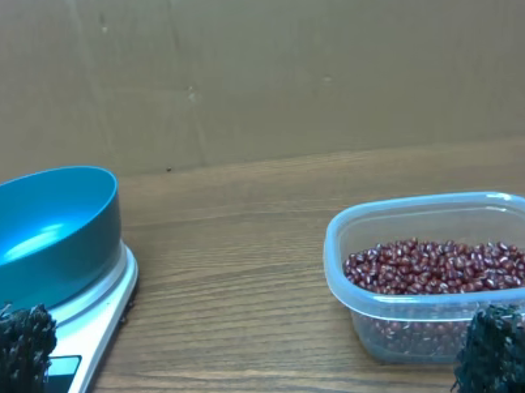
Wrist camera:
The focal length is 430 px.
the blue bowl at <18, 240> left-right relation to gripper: left
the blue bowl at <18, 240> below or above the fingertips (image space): above
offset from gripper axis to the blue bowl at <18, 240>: left by 24.5 centimetres, down by 16.2 centimetres
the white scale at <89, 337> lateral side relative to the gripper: left
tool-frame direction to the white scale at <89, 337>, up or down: down
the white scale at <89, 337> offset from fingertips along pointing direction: 17.4 centimetres
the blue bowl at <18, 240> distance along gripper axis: 28.4 centimetres
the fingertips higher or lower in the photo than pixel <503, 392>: higher
